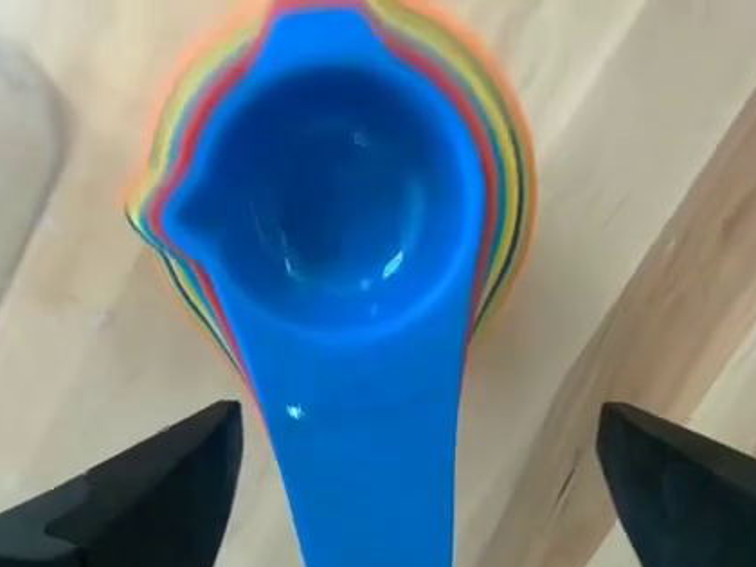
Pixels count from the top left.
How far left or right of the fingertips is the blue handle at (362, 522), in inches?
left: 0.5

